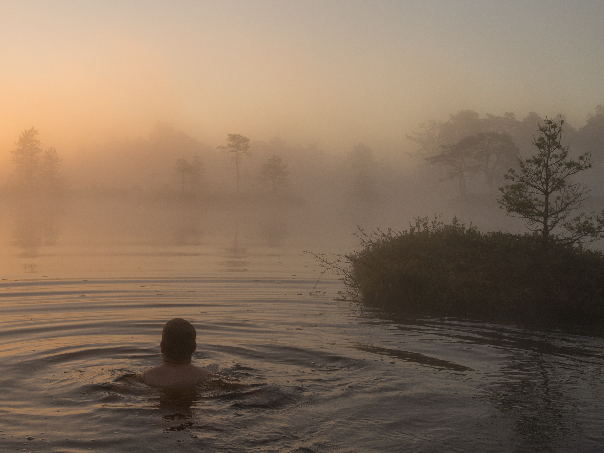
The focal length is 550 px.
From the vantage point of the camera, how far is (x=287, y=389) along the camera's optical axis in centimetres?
813

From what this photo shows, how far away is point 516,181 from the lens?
2826 cm

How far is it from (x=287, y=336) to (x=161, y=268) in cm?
1349

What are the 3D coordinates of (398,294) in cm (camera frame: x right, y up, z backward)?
(286, -208, -1775)

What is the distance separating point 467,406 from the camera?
784cm

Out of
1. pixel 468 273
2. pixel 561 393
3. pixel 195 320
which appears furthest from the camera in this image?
pixel 468 273

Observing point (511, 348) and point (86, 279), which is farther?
point (86, 279)

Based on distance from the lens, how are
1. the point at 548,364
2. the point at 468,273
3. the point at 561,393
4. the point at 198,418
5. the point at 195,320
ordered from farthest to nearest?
the point at 468,273 → the point at 195,320 → the point at 548,364 → the point at 561,393 → the point at 198,418

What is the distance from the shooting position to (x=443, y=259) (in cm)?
1908

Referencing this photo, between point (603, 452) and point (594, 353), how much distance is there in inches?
219

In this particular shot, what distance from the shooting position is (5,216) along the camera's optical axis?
70.6 m

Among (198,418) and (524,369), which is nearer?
(198,418)

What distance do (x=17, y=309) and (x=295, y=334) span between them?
7525mm

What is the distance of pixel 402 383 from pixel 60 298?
11.0 m

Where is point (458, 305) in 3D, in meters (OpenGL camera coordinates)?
(4.36, -2.27, -16.91)

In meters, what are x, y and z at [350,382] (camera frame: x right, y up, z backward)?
(0.69, -2.36, -8.67)

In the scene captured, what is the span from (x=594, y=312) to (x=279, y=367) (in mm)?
10263

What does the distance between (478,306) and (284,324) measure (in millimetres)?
6420

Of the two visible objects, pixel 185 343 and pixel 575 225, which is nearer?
pixel 185 343

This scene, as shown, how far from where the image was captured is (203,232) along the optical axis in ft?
175

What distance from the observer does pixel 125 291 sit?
17.5m

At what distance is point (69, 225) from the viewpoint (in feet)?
187

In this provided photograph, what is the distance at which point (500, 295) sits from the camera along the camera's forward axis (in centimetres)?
1710
